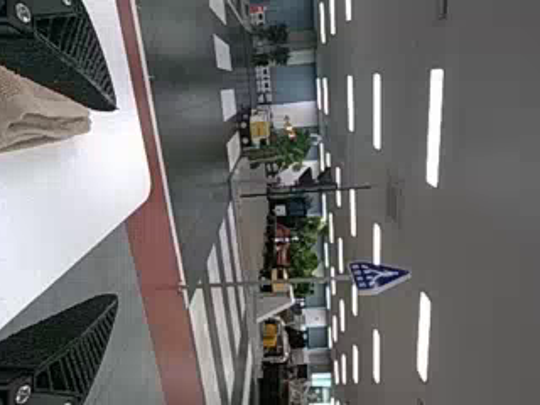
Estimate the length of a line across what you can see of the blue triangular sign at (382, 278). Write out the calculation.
Real size ≈ 45.7 cm
Opposite edges: (353, 278), (409, 278)
Size in the image = 409 − 353 = 56 px
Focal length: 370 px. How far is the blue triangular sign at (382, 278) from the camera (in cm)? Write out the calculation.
Depth = focal length × real size / size in the image = 370 × 45.7 / 56 = 301.9 cm
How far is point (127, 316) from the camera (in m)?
2.269
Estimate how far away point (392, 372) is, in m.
6.536
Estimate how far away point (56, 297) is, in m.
1.609
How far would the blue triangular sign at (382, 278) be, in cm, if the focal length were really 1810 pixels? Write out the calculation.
Depth = focal length × real size / size in the image = 1810 × 45.7 / 56 = 1477.1 cm
